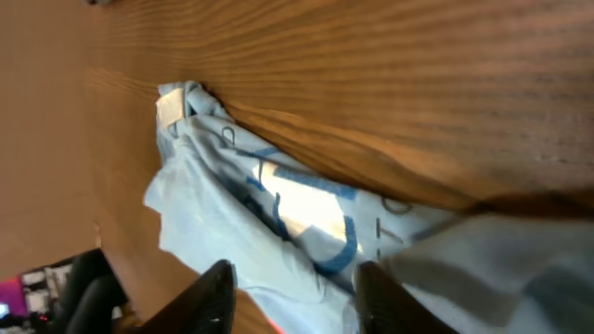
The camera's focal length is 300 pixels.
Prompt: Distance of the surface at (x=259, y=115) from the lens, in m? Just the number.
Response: 0.216

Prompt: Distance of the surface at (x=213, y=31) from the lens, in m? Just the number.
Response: 0.245

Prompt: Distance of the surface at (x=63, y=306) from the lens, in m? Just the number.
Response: 1.595

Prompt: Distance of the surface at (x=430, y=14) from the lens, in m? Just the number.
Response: 0.126

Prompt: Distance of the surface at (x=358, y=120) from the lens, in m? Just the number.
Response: 0.158

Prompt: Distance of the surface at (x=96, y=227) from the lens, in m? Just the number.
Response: 0.704

